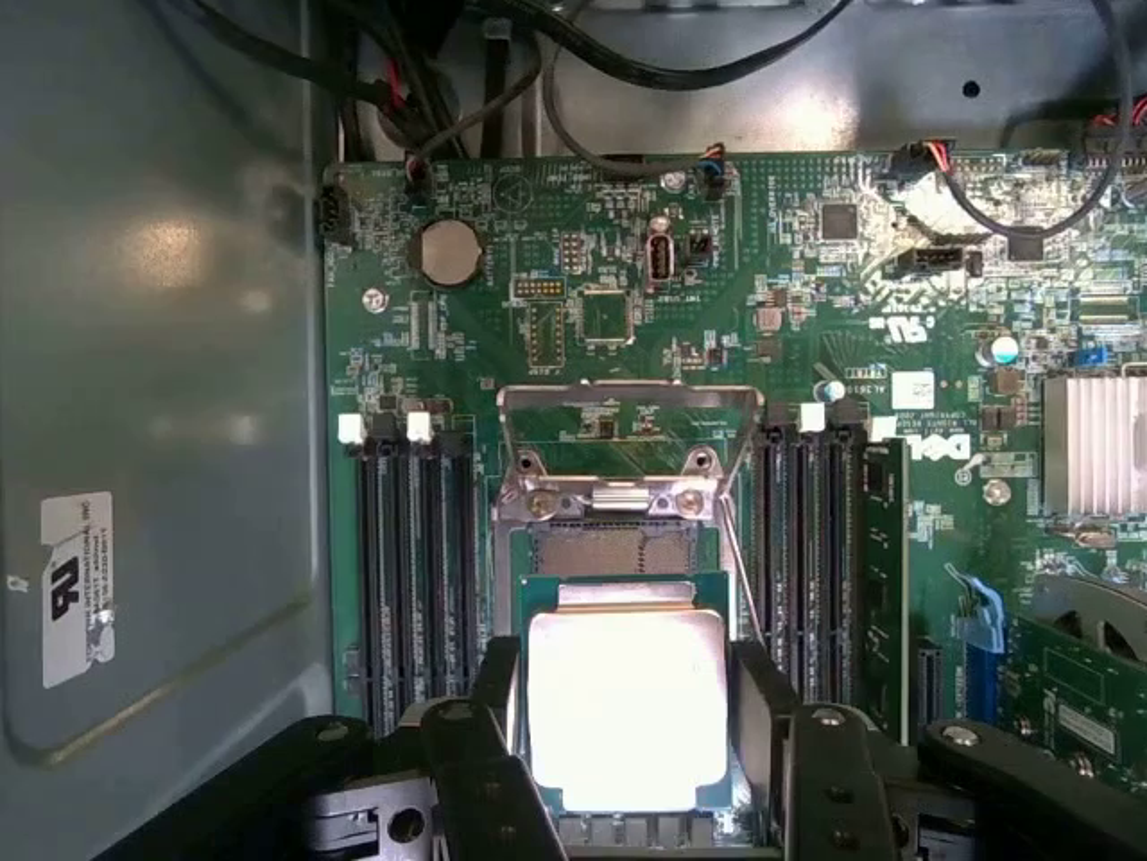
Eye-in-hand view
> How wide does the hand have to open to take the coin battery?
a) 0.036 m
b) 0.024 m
b
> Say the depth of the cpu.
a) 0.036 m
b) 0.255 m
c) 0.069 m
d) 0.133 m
d
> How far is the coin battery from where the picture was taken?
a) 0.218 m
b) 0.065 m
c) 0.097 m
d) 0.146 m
a
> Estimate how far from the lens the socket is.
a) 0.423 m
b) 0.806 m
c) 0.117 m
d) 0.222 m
d
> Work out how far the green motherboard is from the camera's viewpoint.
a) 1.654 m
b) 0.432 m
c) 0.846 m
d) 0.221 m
d
